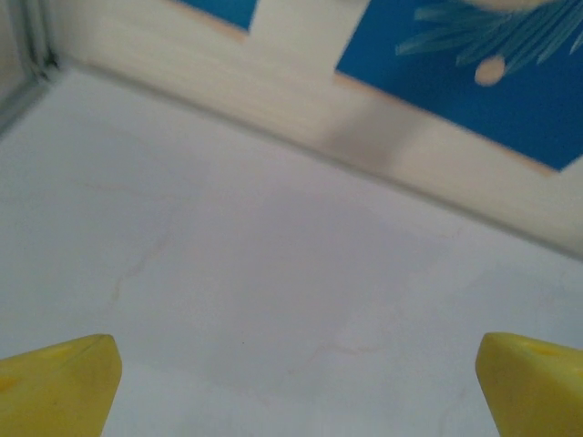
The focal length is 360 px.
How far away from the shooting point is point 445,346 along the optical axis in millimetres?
451

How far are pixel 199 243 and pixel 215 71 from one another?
26.2 cm

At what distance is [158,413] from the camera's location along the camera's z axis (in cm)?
29.9

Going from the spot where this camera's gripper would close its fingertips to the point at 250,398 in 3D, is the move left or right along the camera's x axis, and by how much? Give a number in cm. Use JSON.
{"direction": "left", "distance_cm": 4.1}

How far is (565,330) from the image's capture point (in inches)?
21.80

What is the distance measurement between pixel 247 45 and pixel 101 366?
47.6 centimetres

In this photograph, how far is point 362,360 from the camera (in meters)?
0.397

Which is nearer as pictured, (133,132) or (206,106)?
(133,132)

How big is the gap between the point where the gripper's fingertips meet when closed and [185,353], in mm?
277

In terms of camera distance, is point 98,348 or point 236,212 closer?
point 98,348

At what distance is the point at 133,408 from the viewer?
0.295m

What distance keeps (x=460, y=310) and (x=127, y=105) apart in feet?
1.764

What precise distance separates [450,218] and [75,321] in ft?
1.823

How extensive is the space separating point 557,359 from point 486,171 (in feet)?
1.961

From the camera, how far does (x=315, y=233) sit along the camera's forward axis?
478 millimetres

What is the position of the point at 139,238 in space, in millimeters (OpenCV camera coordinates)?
(-163, 21, 382)

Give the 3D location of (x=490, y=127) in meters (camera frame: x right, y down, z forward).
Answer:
(0.298, -0.137, 0.533)

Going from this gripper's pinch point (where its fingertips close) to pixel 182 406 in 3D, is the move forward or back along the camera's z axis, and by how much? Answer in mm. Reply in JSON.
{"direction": "forward", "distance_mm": 215}

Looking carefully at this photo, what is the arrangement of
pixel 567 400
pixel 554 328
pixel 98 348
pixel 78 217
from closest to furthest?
1. pixel 567 400
2. pixel 98 348
3. pixel 78 217
4. pixel 554 328

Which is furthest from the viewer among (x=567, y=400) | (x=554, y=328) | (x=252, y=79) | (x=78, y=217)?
(x=554, y=328)

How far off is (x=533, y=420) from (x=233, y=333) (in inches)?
12.46

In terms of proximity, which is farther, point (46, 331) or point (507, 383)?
point (46, 331)

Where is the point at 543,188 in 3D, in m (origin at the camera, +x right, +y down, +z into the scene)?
(0.432, -0.052, 0.610)

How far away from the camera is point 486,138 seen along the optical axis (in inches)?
21.65

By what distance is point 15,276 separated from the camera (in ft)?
1.041

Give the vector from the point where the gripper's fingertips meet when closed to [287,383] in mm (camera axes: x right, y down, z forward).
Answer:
(-6, 129, 259)

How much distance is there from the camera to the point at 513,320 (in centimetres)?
52.5
